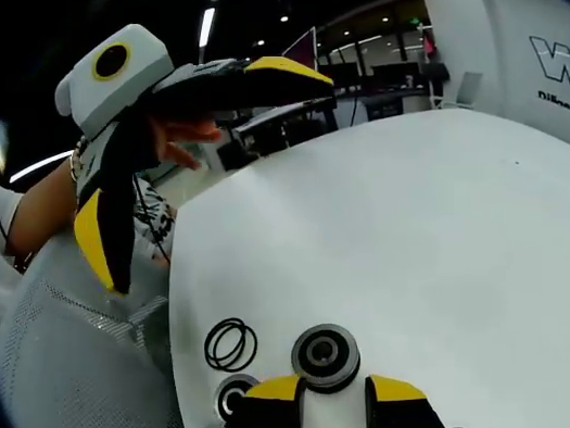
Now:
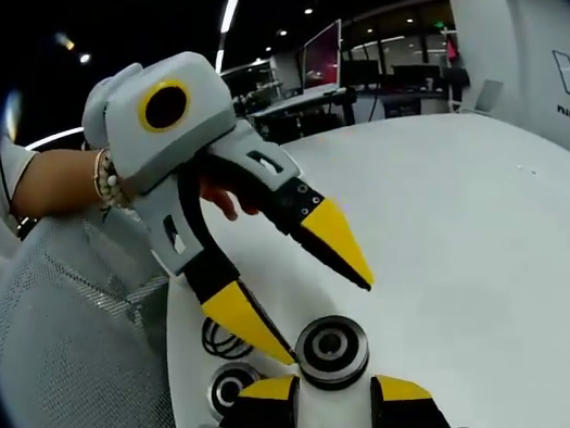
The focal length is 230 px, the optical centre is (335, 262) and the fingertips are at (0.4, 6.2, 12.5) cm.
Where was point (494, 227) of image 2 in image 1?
[480, 222]
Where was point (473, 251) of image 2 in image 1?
[460, 247]
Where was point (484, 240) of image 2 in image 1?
[470, 236]
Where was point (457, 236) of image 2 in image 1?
[443, 233]
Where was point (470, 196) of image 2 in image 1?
[454, 193]
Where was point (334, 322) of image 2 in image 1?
[326, 330]
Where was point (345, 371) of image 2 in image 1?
[338, 375]
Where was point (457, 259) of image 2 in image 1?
[443, 256]
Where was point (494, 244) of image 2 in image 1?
[480, 239]
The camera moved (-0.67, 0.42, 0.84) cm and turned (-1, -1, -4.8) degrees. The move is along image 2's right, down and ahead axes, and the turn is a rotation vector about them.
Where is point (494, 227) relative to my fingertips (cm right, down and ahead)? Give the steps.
Same point in image 1: (480, 222)
Lens distortion: too large to triangulate
Depth ≈ 19.6 cm
Right of the camera ≈ 16.6 cm
Down from the camera ≈ -3.7 cm
From the fingertips = (right, down, depth) − fingertips = (16.6, -3.7, 19.6) − (0.4, 6.2, 12.5) = (16.2, -9.9, 7.1) cm
Is that point where the fingertips would close? no
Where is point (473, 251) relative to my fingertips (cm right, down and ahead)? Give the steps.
Same point in image 1: (460, 247)
Lens distortion: too large to triangulate
Depth ≈ 17.8 cm
Right of the camera ≈ 12.4 cm
Down from the camera ≈ -1.0 cm
From the fingertips = (right, down, depth) − fingertips = (12.4, -1.0, 17.8) − (0.4, 6.2, 12.5) = (12.0, -7.2, 5.3) cm
Is that point where the fingertips would close? no
